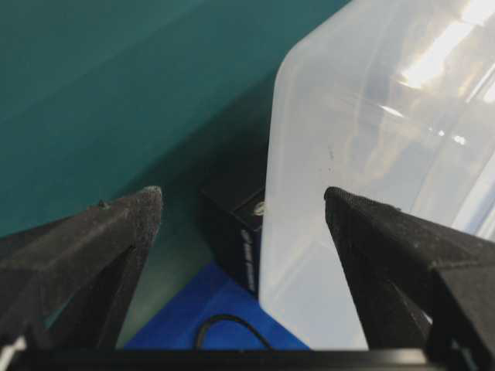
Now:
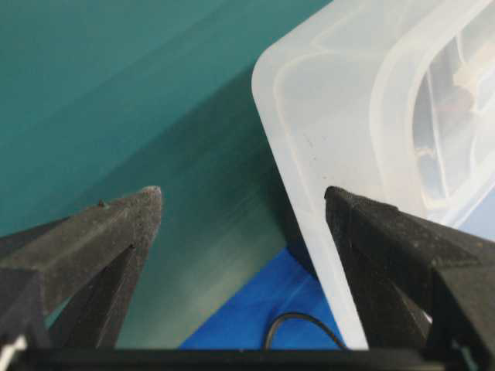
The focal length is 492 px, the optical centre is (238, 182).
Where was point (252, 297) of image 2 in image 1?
[186, 304]
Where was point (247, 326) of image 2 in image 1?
[181, 329]
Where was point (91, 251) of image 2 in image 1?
on the gripper
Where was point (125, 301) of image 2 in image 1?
on the gripper
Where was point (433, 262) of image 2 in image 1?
on the gripper
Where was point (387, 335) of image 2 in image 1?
on the gripper
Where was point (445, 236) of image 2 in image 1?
on the gripper
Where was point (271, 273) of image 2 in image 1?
[202, 283]
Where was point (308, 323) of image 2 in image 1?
[236, 323]
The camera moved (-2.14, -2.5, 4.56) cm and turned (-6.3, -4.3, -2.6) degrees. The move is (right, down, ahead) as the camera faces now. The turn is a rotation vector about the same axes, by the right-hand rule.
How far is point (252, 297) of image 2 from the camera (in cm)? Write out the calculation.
Match in image 1: (186, 304)
Lens distortion: small
Without the rotation = (186, 304) rotated by (6.3, 4.3, 2.6) degrees = (220, 246)
Shift in y = 246 - 297 = -51 px
Pixels from centre = 246 - 182 = 64 px
Depth = (focal length × move down - pixels from centre × move ahead) / shift = (492 × (-2.5) - 64 × 4.56) / (-51) = (-1230 - 291.84) / (-51) = -1521.84 / (-51) = 29.8 cm
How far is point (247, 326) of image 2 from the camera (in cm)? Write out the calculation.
Match in image 1: (181, 329)
Lens distortion: small
Without the rotation = (181, 329) rotated by (6.3, 4.3, 2.6) degrees = (214, 269)
Shift in y = 269 - 326 = -57 px
Pixels from centre = 269 - 182 = 87 px
Depth = (focal length × move down - pixels from centre × move ahead) / shift = (492 × (-2.5) - 87 × 4.56) / (-57) = (-1230 - 396.72) / (-57) = -1626.72 / (-57) = 28.5 cm
